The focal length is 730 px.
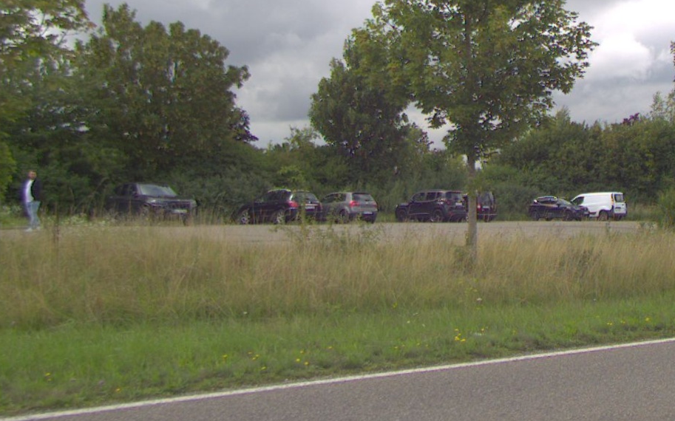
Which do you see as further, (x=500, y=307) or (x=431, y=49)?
(x=431, y=49)

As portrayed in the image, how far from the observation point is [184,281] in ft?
33.0

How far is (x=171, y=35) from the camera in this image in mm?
36686

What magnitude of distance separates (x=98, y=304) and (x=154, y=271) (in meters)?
1.97

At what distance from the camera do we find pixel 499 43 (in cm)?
1075

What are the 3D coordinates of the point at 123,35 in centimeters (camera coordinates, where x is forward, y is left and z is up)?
(3938, 1091, 878)

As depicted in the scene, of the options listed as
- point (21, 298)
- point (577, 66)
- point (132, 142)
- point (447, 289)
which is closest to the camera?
point (21, 298)

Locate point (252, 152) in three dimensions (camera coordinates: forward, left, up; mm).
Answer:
(42006, 4639, 3144)

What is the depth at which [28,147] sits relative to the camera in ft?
109

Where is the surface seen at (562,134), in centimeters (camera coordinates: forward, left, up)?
(5591, -1790, 576)

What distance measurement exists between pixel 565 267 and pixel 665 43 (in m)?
8.62

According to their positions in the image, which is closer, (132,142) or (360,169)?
(132,142)

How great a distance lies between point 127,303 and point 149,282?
1.08 metres

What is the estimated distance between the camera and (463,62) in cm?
1268

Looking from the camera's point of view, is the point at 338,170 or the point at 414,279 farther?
the point at 338,170

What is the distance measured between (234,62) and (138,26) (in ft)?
16.9

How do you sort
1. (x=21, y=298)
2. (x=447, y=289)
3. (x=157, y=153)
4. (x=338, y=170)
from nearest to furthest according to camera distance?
(x=21, y=298) < (x=447, y=289) < (x=157, y=153) < (x=338, y=170)

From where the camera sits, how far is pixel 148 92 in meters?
36.5

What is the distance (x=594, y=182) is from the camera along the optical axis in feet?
174

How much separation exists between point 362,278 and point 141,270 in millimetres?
2920

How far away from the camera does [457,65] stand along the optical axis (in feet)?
37.8

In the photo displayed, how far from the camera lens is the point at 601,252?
12884 mm

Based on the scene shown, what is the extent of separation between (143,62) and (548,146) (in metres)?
33.1
